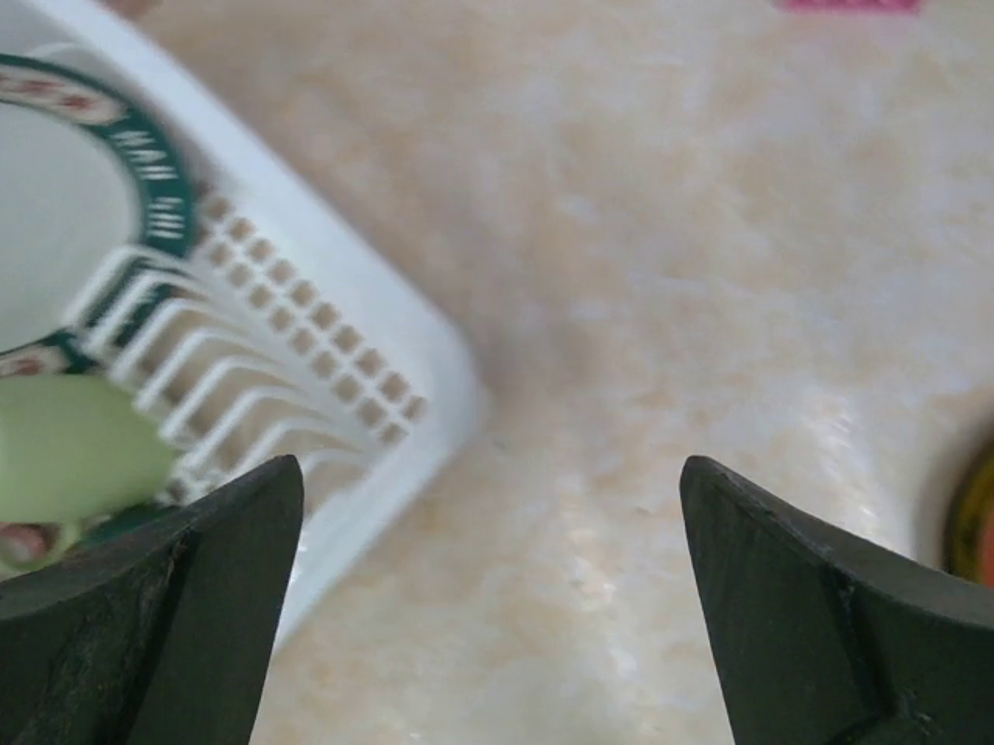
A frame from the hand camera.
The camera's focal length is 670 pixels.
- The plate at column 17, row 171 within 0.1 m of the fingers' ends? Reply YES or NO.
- NO
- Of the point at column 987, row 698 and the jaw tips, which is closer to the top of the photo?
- the jaw tips
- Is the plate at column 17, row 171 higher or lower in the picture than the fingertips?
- higher
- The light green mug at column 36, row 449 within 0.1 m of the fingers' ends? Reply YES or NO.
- NO
